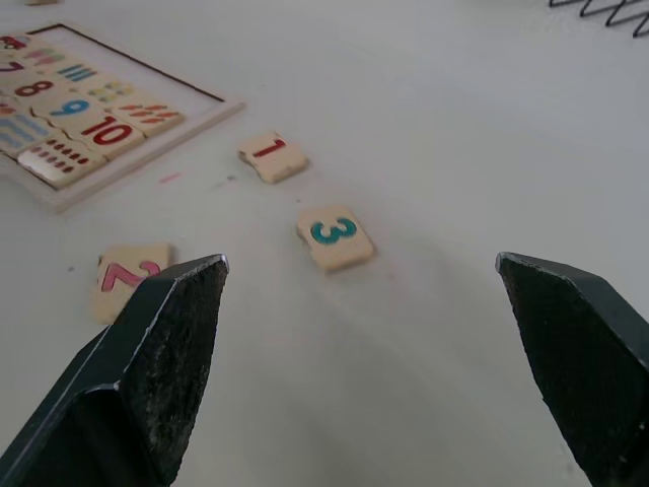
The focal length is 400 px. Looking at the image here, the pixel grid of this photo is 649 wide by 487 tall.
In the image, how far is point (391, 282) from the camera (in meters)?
0.167

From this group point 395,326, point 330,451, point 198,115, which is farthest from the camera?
point 198,115

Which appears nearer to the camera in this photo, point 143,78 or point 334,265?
point 334,265

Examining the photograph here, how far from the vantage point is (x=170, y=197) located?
19.7cm

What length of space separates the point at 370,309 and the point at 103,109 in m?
0.204

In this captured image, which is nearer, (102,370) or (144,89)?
(102,370)

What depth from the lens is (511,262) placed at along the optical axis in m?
0.095

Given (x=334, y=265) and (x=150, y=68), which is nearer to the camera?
(x=334, y=265)

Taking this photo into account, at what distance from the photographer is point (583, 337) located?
0.227ft

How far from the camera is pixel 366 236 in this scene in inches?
7.08

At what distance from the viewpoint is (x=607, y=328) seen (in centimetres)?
6.4

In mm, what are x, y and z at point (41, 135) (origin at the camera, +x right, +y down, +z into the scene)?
(-157, -59, 217)

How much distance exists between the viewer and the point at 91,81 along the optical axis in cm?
26.2

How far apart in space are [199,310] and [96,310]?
91 mm

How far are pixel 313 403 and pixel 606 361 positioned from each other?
0.293ft

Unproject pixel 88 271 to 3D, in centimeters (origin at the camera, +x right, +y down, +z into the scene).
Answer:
(-9.8, 1.2, 16.3)

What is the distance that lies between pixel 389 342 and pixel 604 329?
8.9 cm

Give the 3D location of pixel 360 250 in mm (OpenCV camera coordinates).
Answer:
(16, 4, 175)

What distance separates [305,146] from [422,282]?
11.0 cm

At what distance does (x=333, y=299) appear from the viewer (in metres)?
0.160

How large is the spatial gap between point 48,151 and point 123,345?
0.653ft

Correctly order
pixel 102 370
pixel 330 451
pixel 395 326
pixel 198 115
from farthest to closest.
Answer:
pixel 198 115
pixel 395 326
pixel 330 451
pixel 102 370

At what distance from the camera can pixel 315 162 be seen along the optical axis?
0.222m
